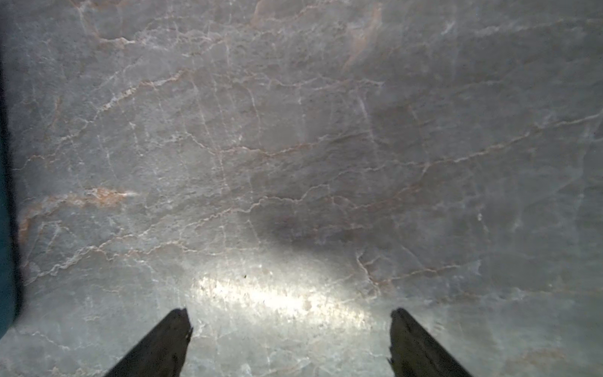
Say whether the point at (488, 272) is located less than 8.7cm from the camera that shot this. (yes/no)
No

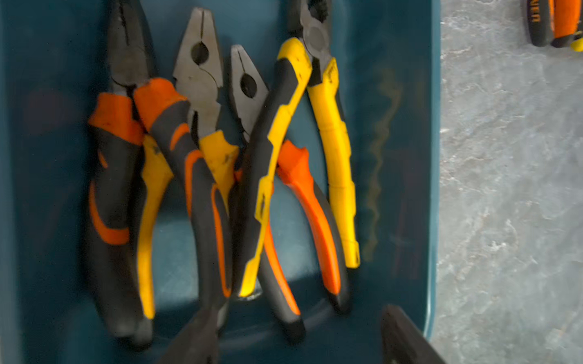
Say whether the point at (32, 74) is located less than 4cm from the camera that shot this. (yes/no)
No

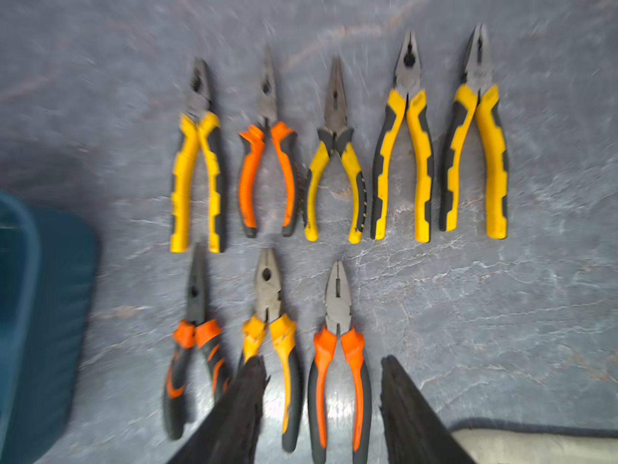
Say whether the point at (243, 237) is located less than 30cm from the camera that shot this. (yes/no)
Yes

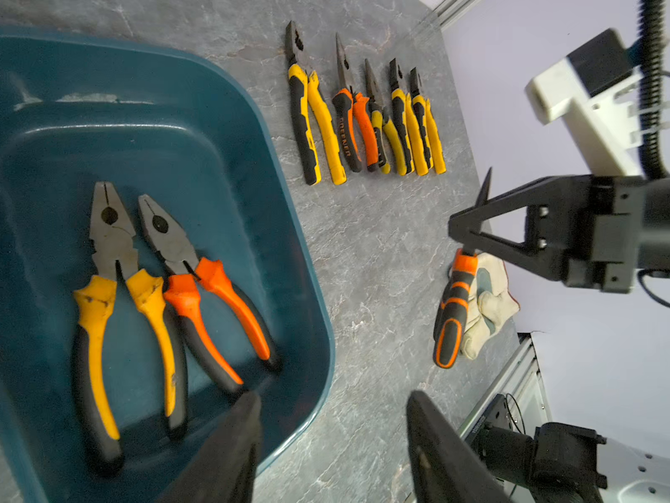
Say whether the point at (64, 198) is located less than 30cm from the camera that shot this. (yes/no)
Yes

